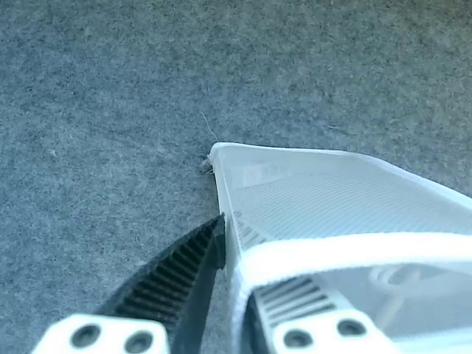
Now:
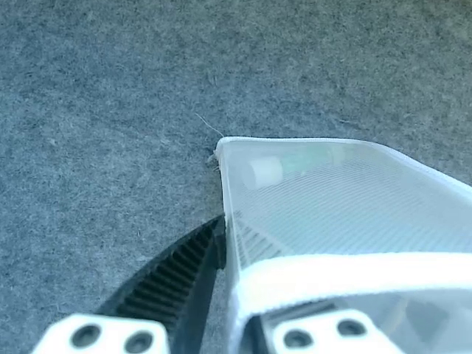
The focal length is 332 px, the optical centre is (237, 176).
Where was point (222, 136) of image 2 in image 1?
[216, 141]
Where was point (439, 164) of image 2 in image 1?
[424, 166]
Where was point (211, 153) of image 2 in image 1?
[205, 159]
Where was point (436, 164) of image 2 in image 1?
[421, 167]
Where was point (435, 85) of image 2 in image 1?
[419, 90]
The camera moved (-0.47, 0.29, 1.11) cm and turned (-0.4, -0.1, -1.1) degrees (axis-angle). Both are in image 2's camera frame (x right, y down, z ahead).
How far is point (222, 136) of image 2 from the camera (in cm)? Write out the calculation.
In image 1: (216, 141)
Lens distortion: small
Corrected for the turn = (216, 141) rotated by (0.4, 0.1, 1.1) degrees = (217, 138)
Shift in x = 217 - 222 = -5 px, too small to triangulate
Depth by eye ≈ 26.7 cm
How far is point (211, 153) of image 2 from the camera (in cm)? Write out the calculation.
In image 1: (205, 159)
Lens distortion: small
Corrected for the turn = (205, 159) rotated by (0.4, 0.1, 1.1) degrees = (206, 156)
Shift in x = 206 - 211 = -5 px, too small to triangulate
Depth by eye ≈ 26.6 cm
